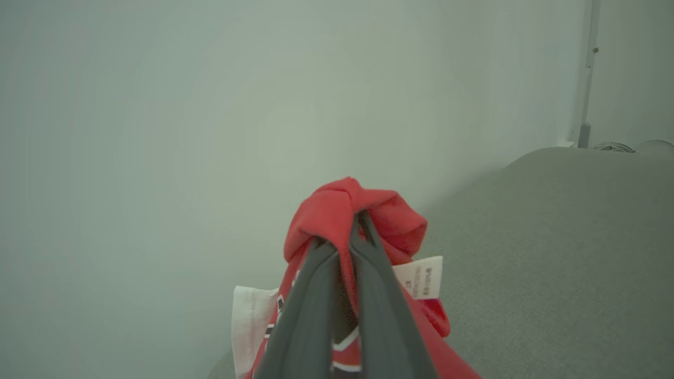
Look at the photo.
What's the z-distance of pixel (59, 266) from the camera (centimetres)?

~33.9 centimetres

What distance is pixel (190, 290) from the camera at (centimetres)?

~45.7 centimetres

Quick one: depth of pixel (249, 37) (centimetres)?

~35.9 centimetres

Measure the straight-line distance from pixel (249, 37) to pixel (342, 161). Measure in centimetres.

~25.6 centimetres

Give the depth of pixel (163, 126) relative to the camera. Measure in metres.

~0.348 metres

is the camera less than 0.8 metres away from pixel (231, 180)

yes

